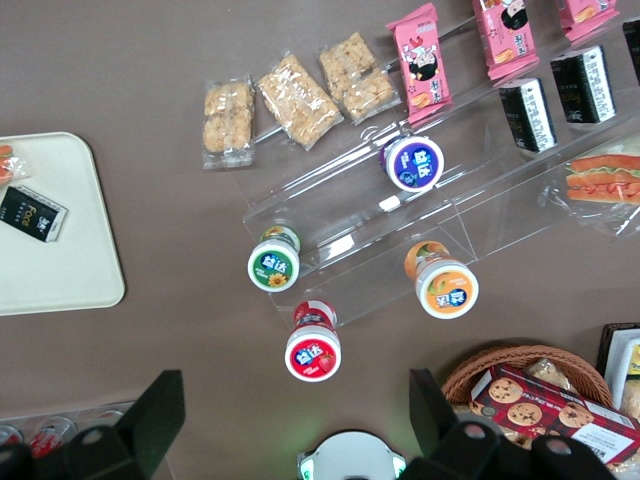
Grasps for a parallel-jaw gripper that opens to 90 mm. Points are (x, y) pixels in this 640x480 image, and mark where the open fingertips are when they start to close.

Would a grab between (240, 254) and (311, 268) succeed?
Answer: Yes

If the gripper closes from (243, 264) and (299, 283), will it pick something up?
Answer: Yes

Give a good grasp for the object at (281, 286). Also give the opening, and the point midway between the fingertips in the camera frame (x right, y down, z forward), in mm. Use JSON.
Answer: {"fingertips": [[245, 248], [307, 270]], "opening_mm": 75, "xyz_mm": [-54, 21, 439]}

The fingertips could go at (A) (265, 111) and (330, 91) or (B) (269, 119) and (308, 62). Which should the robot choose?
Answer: B

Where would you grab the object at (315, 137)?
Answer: [[270, 121], [319, 78]]

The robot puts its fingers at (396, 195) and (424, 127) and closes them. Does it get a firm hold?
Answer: Yes

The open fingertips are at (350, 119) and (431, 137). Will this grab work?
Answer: No

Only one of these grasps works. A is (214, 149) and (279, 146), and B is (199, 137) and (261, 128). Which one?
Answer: B

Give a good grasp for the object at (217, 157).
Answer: [[198, 125], [262, 120]]

